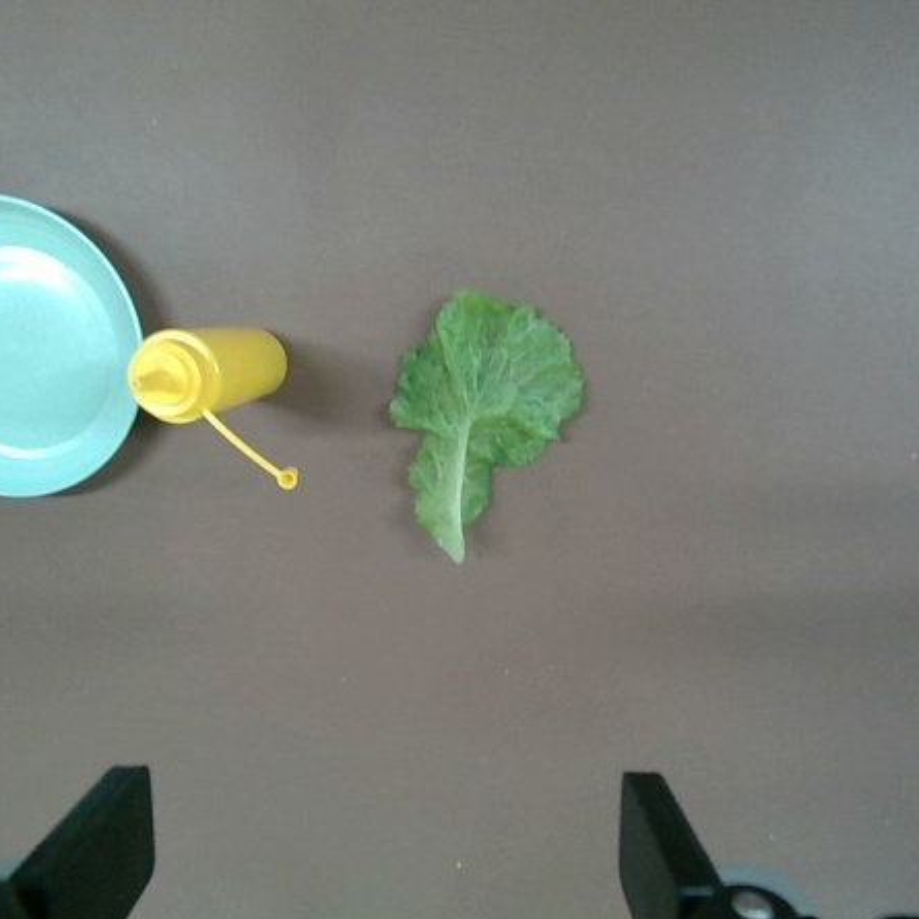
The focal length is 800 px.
Tell me whether the leaf is left or right of the end effector. Format: JSON
Answer: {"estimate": "right"}
Moving forward 16 centimeters along where it's aimed, does the hand stay short of the leaf? Format: JSON
Answer: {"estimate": true}
